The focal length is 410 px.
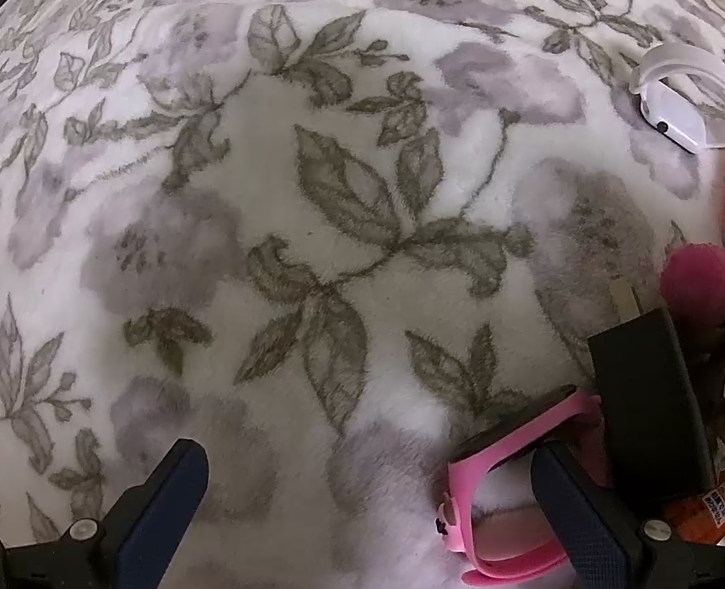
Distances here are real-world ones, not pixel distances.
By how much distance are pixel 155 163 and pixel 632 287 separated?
0.196 meters

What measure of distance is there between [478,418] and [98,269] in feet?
0.502

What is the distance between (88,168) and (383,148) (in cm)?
13.7

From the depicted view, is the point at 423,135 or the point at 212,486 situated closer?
the point at 212,486

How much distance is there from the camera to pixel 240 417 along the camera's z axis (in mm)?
123

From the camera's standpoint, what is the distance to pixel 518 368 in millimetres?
123

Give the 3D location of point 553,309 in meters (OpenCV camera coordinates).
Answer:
(0.064, 0.004, 0.128)

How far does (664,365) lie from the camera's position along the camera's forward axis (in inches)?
3.28

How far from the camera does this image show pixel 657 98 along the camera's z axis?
5.50 inches

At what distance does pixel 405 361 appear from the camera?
126 mm

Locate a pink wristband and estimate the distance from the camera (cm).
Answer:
[501,506], 11.2 cm

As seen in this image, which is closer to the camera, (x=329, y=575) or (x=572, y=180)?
(x=329, y=575)

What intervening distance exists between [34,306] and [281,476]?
134 mm

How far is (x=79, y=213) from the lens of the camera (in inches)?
5.88

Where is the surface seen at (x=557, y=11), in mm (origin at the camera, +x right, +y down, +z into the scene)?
(107, -162, 170)

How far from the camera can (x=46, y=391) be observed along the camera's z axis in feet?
0.423

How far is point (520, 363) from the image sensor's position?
0.124 meters

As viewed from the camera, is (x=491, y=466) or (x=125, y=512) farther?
(x=491, y=466)
